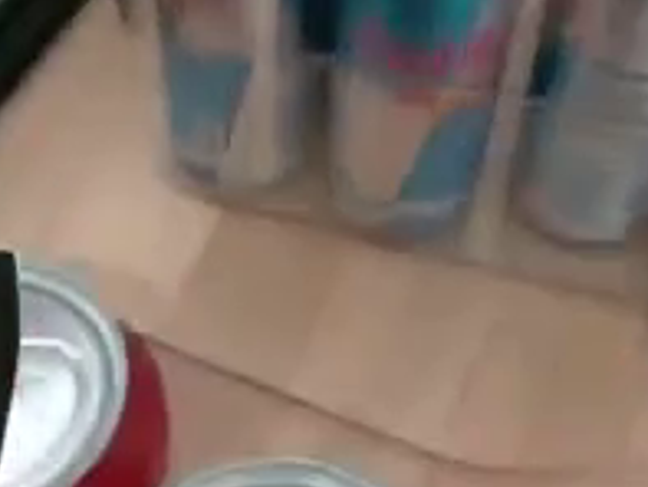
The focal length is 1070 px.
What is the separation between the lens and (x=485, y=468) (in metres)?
0.32

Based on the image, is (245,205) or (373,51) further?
(245,205)

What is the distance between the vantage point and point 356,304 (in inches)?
13.73

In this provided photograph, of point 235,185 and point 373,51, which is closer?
point 373,51

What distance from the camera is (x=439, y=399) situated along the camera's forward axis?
1.081 feet

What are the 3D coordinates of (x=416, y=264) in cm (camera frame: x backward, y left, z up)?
(-35.9, -2.9, -0.6)

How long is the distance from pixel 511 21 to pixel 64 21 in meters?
0.20

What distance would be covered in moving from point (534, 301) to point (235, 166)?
106 mm

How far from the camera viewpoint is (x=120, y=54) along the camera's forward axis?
413mm

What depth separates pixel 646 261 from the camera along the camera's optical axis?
358 mm

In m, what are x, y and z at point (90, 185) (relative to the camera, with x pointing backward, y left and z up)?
(-0.373, 0.083, 0.021)

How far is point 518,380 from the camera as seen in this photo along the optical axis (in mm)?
335

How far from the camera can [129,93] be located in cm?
40.1

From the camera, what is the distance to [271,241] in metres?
0.36

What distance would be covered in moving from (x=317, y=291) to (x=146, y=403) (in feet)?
0.54

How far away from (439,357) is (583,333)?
0.153ft

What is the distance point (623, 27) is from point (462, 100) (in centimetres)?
5.0

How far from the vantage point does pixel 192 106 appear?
0.34 metres

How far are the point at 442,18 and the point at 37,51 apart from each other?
191mm

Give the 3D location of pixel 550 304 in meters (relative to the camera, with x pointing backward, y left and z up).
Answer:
(-0.353, -0.071, -0.018)
